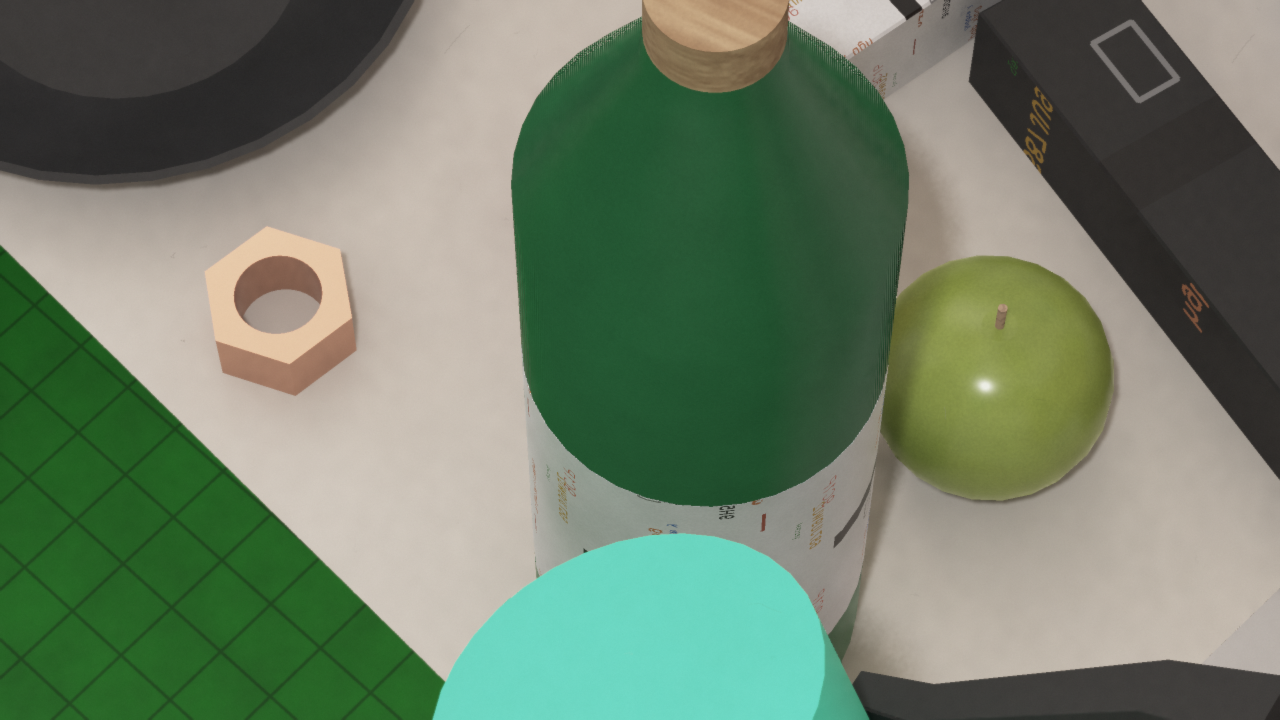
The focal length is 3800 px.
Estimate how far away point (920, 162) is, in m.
1.109
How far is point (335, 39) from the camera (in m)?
1.110
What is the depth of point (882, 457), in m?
1.066
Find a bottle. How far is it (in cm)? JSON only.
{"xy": [709, 292], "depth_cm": 81.0}
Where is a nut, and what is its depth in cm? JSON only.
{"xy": [267, 274], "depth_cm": 108.1}
